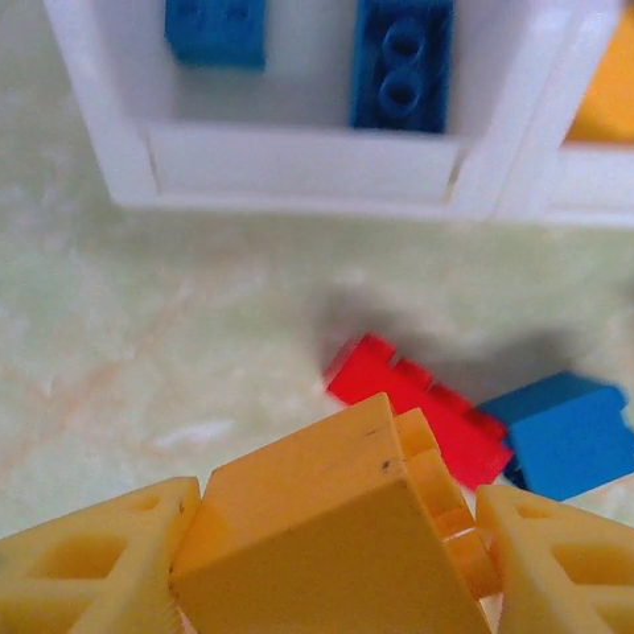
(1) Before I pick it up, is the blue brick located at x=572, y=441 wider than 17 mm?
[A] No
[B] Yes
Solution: B
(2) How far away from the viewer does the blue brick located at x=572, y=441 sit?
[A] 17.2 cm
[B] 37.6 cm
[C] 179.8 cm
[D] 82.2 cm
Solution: A
